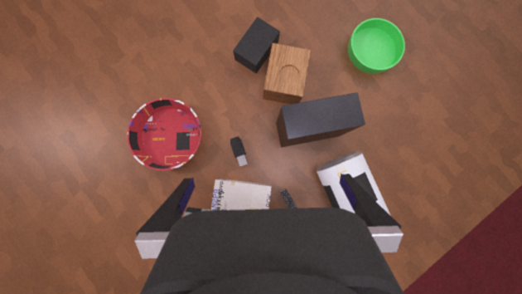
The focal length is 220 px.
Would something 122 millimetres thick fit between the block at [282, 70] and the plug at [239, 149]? Nope.
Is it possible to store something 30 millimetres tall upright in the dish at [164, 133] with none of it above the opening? Nope.
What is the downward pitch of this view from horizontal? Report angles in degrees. 83
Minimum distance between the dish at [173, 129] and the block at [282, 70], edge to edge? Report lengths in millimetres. 102
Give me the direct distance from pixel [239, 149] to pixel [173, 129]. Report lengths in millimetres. 109
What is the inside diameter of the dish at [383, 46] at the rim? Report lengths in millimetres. 80
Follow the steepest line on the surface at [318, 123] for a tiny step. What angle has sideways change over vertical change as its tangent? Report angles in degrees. 90
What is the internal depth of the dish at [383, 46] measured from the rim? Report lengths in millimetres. 17
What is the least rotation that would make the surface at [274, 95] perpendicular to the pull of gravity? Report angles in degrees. 89
